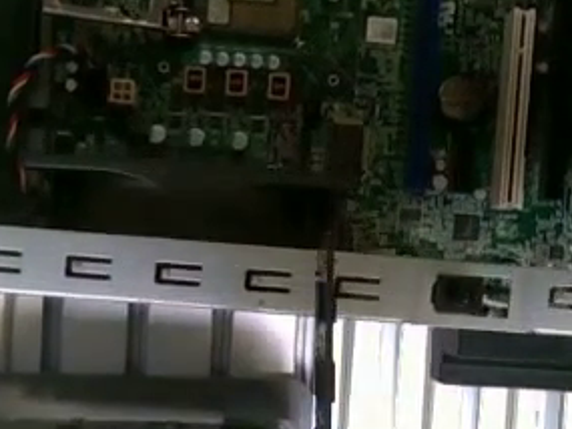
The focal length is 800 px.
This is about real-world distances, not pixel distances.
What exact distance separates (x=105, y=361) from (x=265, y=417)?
78mm

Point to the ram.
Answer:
(322, 367)

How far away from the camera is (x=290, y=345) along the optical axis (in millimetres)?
361

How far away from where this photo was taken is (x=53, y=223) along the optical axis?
0.216 m

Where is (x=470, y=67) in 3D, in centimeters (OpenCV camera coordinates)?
(8.2, -6.5, 36.0)

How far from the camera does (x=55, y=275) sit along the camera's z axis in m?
0.192

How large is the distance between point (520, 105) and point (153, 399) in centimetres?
20.9

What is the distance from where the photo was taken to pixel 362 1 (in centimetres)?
35.9

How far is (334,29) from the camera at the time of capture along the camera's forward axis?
1.174 ft

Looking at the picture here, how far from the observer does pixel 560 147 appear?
1.177 ft

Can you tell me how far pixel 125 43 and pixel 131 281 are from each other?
186 millimetres

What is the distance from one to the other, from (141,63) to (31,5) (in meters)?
0.052

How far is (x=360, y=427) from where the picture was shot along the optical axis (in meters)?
0.361

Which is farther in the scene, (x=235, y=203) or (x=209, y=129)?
(x=209, y=129)

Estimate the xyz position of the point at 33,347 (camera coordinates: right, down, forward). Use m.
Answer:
(-0.116, 0.061, 0.356)

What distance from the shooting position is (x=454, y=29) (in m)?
0.360

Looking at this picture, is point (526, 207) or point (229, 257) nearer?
point (229, 257)

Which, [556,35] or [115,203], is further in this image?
[556,35]
